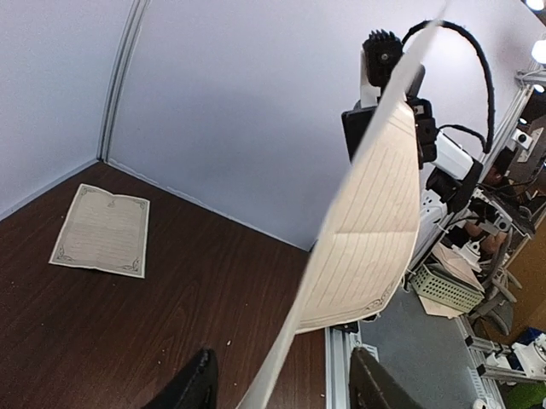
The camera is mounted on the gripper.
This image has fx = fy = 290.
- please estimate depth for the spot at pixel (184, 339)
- 41.2 cm
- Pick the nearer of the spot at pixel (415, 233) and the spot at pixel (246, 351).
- the spot at pixel (415, 233)
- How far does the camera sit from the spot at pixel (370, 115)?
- 26.4 cm
